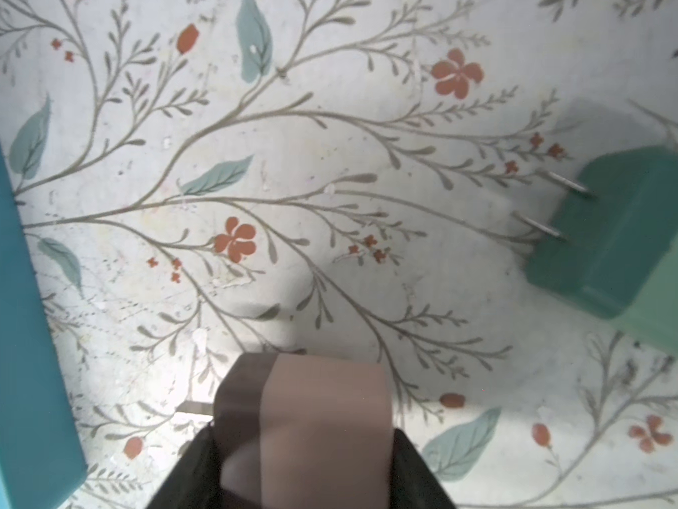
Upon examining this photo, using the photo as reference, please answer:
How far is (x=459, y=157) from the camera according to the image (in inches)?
4.54

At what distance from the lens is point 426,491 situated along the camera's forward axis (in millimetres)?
73

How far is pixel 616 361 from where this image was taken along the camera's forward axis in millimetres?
121

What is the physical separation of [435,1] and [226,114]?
0.08 meters

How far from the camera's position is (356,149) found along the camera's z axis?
11.6 centimetres

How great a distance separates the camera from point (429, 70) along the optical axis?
11.3 centimetres

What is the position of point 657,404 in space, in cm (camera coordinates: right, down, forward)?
(10.3, 4.6, 12.2)

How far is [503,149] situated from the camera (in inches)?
4.52

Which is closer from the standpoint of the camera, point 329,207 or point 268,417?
point 268,417

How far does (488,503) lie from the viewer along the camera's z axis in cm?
12.8

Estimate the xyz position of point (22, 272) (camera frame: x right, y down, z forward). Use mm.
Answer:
(-126, 7, 121)

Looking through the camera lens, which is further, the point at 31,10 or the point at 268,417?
the point at 31,10

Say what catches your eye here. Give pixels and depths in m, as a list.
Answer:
- brownish-pink plug (324, 404): 0.082 m

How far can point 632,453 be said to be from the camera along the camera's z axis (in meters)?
0.12

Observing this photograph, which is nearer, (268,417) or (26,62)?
(268,417)

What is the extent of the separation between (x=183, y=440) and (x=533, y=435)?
13.1 centimetres

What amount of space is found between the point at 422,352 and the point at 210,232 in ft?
0.29

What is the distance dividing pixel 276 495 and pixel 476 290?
0.09 m
